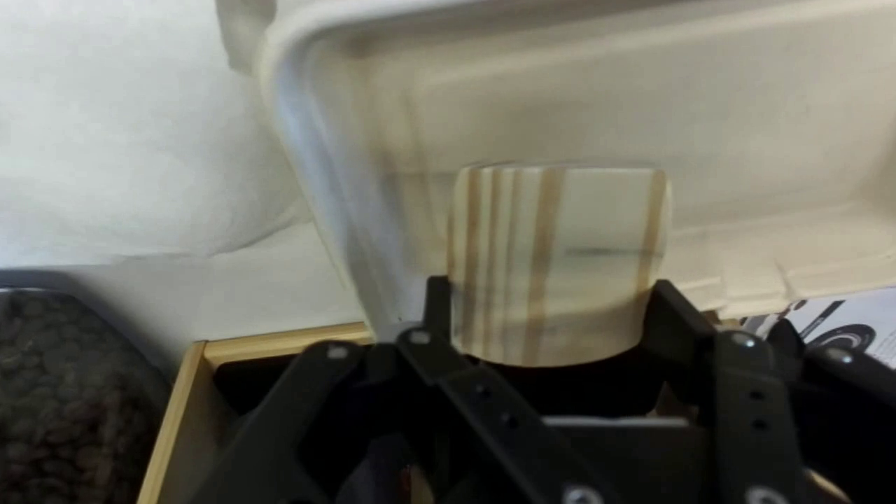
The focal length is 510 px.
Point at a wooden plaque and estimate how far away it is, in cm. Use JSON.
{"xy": [561, 246], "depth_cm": 15.5}
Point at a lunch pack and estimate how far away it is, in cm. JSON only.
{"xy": [699, 105], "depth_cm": 18.5}
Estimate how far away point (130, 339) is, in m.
0.242
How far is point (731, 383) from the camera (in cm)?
9.8
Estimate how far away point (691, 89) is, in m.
0.180
